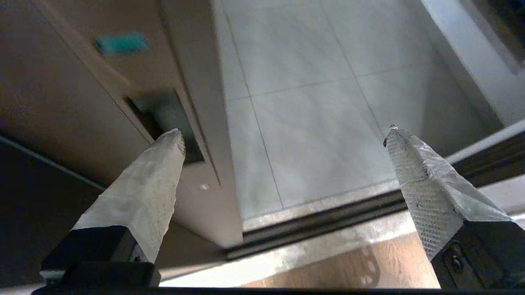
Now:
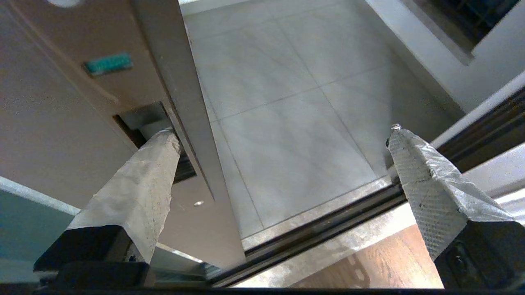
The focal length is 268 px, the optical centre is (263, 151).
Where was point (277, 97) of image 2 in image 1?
[312, 81]
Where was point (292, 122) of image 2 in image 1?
[323, 108]
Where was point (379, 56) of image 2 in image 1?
[420, 53]
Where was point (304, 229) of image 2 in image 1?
[323, 215]
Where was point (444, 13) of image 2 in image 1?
[501, 15]
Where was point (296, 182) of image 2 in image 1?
[320, 169]
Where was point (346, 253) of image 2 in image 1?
[361, 244]
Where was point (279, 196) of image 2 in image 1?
[302, 179]
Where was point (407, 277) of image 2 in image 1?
[416, 275]
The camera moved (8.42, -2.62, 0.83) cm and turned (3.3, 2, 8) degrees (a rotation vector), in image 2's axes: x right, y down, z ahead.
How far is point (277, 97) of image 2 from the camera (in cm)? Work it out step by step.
Match in image 1: (312, 81)
Lens distortion: small
Without the rotation = (312, 81) rotated by (-3.3, -2, -8) degrees = (293, 92)
Shift in x = 293 - 277 = 16 px
Pixels from centre = 293 - 263 = 30 px
Depth = (focal length × move right - pixels from centre × move ahead) / shift = (268 × 8.42 - 30 × 0.83) / 16 = (2256.56 - 24.9) / 16 = 2231.66 / 16 = 139.5 cm
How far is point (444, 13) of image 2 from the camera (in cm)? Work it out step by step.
Match in image 1: (501, 15)
Lens distortion: small
Without the rotation = (501, 15) rotated by (-3.3, -2, -8) degrees = (459, 8)
Shift in x = 459 - 444 = 15 px
Pixels from centre = 459 - 263 = 196 px
Depth = (focal length × move right - pixels from centre × move ahead) / shift = (268 × 8.42 - 196 × 0.83) / 15 = (2256.56 - 162.68) / 15 = 2093.88 / 15 = 139.6 cm
